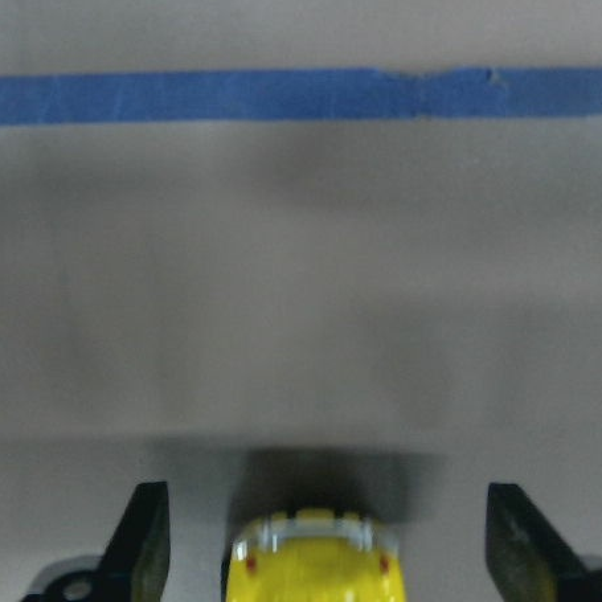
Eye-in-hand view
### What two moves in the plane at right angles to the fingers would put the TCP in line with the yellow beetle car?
Left by 0.003 m and down by 0.012 m.

